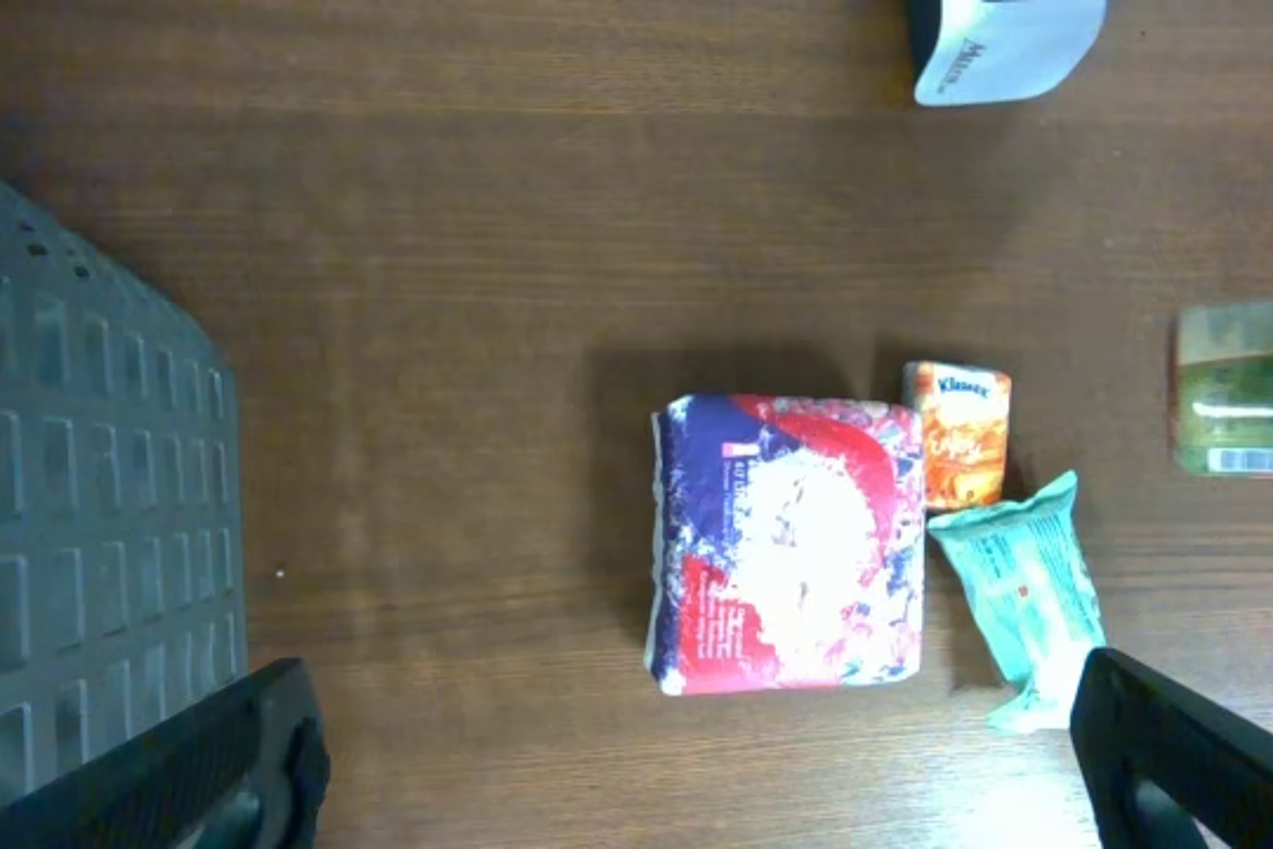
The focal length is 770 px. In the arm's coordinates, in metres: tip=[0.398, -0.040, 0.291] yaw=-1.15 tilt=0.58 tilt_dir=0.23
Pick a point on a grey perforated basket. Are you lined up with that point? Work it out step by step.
Grey perforated basket: pixel (95, 593)
Spot straight below the gripper: (627, 554)
Gap right in the image ≈ -0.168 m
Gap up in the image ≈ -0.005 m
Image right, in the arm's axes = (cos(yaw), sin(yaw)) = (cos(-1.15), sin(-1.15)) = (0.408, -0.913)
Image up, in the arm's axes = (-sin(yaw), cos(yaw)) = (0.913, 0.408)
Move = gap right × image right + gap up × image up = -0.168 × (0.408, -0.913) + (-0.005) × (0.913, 0.408) = (-0.073, 0.151) m
Goal = tip + move = (0.398, -0.040) + (-0.073, 0.151) = (0.325, 0.111) m
Length of the move = √((-0.073)² + 0.151²) = 0.168 m
Lined up (within 0.02 m)? 0.168 ≥ 0.02, so no
